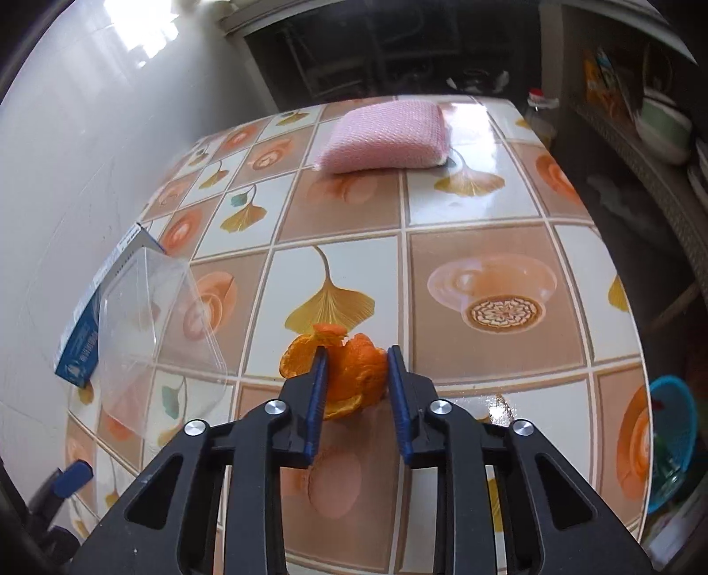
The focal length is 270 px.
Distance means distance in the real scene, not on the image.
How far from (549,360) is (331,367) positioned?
106mm

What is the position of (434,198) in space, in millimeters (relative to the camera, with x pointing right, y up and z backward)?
(52, 67, -181)

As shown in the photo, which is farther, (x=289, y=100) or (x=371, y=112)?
(x=289, y=100)

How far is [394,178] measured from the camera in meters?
0.201

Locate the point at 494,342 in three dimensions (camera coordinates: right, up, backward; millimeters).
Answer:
(66, -25, -123)

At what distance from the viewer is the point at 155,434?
0.462 ft

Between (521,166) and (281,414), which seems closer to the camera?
(281,414)

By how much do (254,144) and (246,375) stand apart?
316 mm

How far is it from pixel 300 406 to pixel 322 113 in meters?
0.360

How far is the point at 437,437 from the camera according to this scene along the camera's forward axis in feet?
0.225

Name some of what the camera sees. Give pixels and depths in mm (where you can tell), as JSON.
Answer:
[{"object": "patterned desk", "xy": [500, 212], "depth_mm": 160}, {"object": "pink sponge", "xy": [385, 137], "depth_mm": 187}, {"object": "blue basket", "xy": [673, 438]}]

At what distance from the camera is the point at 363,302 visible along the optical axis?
0.154m

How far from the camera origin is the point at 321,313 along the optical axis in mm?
157

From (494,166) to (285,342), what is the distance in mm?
202

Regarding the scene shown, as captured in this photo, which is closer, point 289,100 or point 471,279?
point 471,279

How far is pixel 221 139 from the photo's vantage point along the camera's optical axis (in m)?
0.388

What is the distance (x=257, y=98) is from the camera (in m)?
0.785

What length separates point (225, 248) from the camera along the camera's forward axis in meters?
0.215
